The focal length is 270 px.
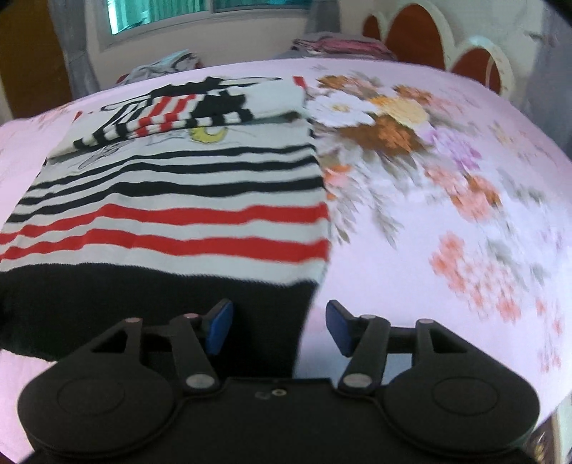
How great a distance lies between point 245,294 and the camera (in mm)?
171

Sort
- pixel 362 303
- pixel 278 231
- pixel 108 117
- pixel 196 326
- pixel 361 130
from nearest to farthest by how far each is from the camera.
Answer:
pixel 196 326, pixel 362 303, pixel 278 231, pixel 361 130, pixel 108 117

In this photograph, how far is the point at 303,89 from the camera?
41.9 centimetres

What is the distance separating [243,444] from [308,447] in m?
0.01

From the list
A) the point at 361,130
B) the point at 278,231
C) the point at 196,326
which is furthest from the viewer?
the point at 361,130

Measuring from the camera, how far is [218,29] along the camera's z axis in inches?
56.04

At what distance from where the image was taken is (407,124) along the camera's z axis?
357 millimetres

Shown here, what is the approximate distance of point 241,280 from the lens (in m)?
0.18

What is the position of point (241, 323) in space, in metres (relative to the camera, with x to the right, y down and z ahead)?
(-0.026, 0.050, 0.159)

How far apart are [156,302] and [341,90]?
0.48 meters

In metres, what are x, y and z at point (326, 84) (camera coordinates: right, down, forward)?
(0.087, -0.318, 0.462)

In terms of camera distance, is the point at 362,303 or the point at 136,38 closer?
the point at 362,303

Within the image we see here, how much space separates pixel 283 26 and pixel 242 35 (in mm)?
314

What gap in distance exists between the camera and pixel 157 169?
0.862 feet

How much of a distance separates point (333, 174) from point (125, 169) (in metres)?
0.23

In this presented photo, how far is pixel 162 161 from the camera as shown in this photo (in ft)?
0.91

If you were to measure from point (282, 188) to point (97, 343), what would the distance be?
0.20 metres

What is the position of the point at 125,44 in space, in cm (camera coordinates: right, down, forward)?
(-118.5, -149.8, 130.6)

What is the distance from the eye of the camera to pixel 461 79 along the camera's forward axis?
59.6cm

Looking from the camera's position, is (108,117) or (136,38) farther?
(136,38)

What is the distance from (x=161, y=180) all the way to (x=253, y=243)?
0.434 feet

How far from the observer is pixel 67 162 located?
30.1 centimetres

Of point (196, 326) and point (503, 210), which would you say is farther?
point (503, 210)
